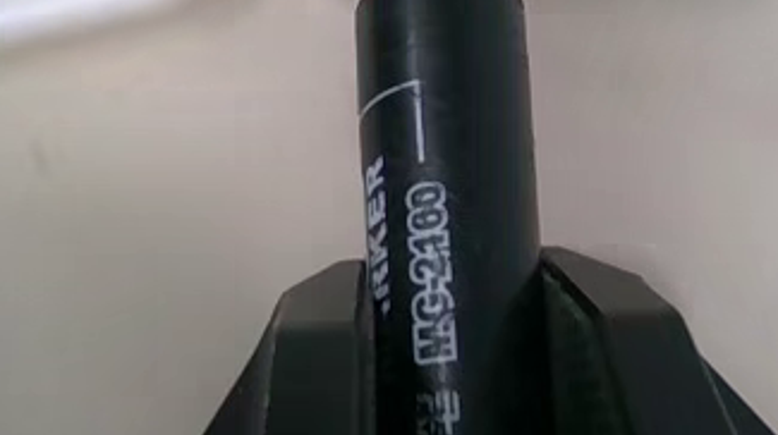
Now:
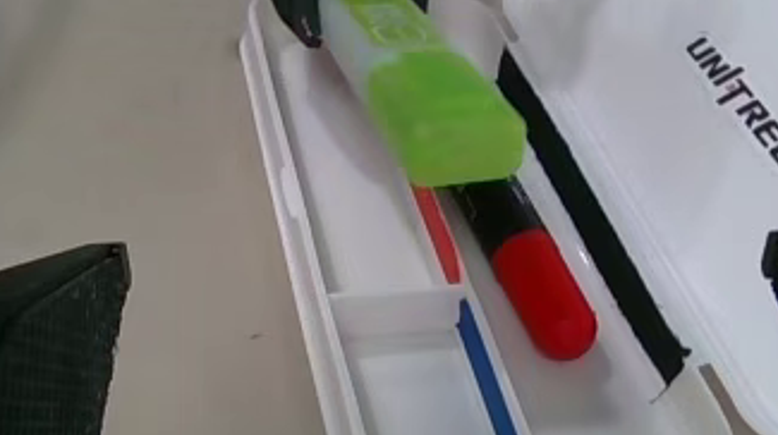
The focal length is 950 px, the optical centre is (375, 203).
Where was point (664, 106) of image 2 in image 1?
out of view
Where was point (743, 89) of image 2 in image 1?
out of view
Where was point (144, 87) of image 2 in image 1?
out of view
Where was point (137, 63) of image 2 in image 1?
out of view
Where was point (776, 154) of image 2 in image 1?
out of view
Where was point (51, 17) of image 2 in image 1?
out of view
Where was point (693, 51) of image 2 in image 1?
out of view
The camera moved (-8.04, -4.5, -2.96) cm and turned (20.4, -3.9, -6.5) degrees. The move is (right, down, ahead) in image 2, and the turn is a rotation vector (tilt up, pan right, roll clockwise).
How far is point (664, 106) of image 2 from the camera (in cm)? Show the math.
Same point in image 1: out of view, so can't triangulate
Depth by eye ≈ 27.0 cm
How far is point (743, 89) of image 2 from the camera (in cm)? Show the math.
Same point in image 1: out of view, so can't triangulate
Depth by eye ≈ 25.0 cm
